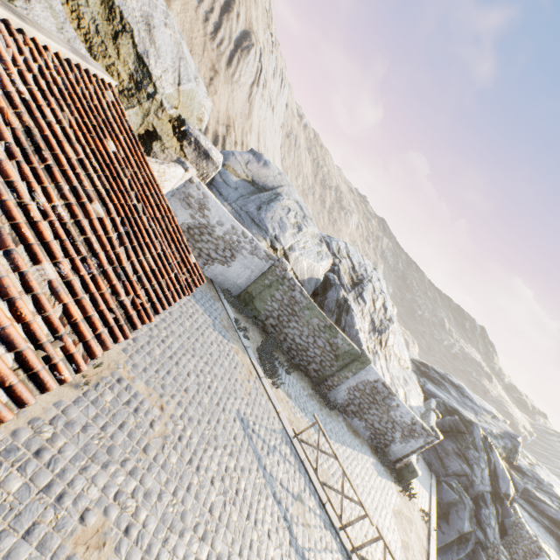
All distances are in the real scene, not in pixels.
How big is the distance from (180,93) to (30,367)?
13.1 meters

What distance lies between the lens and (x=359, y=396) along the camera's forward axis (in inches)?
579

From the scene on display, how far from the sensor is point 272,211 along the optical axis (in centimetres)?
1538

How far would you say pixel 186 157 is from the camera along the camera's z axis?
40.3 ft

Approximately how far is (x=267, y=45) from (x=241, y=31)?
1076cm

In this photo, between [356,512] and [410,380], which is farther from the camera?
[410,380]

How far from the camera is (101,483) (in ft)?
16.3

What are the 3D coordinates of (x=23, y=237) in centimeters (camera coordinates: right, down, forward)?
(-251, -42, 274)

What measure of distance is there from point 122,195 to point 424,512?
19.7 metres

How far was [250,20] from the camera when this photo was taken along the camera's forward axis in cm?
3534

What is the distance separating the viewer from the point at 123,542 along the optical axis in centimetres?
467

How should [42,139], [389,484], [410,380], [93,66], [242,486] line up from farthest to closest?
[410,380]
[389,484]
[242,486]
[93,66]
[42,139]

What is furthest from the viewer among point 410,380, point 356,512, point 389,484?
point 410,380

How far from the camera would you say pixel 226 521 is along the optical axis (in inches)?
247

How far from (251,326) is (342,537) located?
8.30 metres

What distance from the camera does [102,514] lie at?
470 cm

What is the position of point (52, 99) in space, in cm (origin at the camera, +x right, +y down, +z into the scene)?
(-309, -245, 380)

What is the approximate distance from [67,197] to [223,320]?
9034 millimetres

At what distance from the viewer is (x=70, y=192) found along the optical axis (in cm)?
352

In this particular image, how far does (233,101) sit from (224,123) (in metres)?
4.01

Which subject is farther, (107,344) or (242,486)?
(242,486)

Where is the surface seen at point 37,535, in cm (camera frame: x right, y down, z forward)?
(-346, 365, 399)

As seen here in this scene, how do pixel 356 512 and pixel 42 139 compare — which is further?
pixel 356 512
